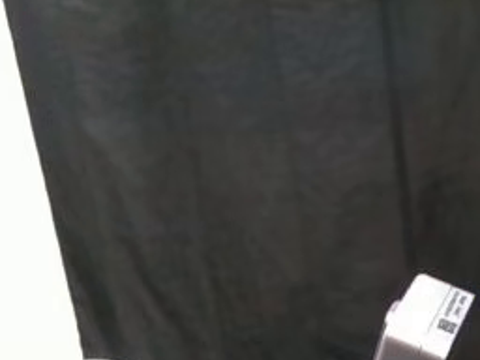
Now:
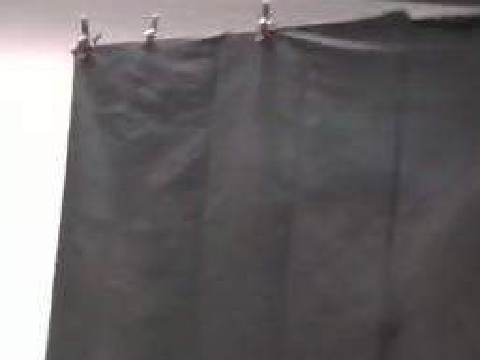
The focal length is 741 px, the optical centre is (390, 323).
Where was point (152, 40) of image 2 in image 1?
out of view
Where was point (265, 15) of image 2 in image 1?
out of view
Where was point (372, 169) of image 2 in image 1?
out of view
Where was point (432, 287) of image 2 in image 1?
out of view
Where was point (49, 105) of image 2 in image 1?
out of view
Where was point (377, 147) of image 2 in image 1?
out of view
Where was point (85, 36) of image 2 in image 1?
out of view
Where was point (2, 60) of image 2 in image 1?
out of view
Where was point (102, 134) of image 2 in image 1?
out of view
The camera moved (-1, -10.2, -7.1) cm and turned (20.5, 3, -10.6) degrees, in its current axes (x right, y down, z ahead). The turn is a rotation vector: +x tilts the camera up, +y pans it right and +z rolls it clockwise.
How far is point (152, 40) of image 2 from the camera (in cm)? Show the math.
Same point in image 1: out of view, so can't triangulate
Estimated depth ≈ 149.6 cm
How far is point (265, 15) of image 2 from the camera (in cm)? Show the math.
Same point in image 1: out of view, so can't triangulate
Estimated depth ≈ 144.3 cm
